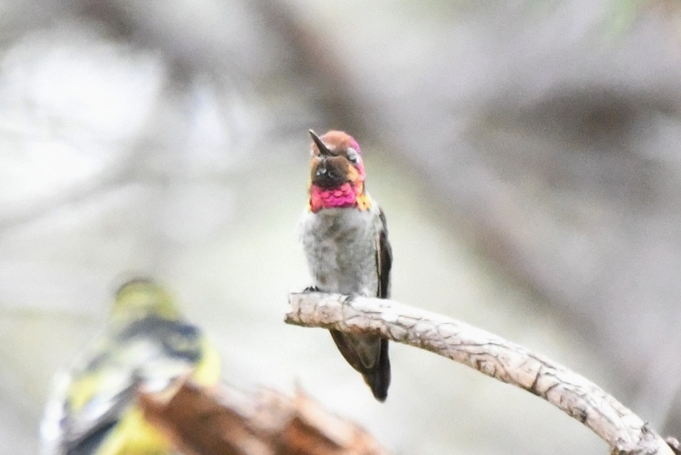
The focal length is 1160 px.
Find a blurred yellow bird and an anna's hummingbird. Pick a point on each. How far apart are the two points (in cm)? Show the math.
Blurred yellow bird: at (122, 373), depth ≈ 38.6 cm
Anna's hummingbird: at (348, 246), depth ≈ 38.0 cm
Offset across the image ≈ 8.7 cm
Depth offset = 38.6 − 38.0 = 0.6 cm
Straight-line distance = √(offset across the image² + depth offset²) = √(8.7² + 0.6²) = 8.7 cm
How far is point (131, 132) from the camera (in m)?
0.440
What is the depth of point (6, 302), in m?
0.414
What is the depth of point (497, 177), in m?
0.471
